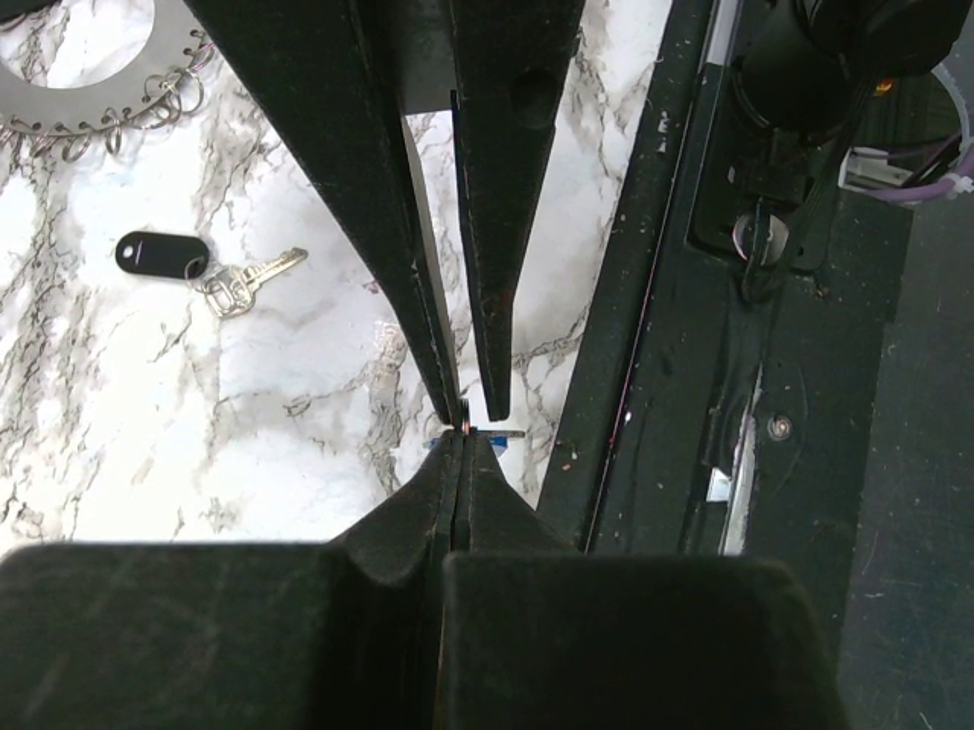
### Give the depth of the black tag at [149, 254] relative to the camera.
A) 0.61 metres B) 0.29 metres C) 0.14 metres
B

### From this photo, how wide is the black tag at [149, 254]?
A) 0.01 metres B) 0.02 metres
B

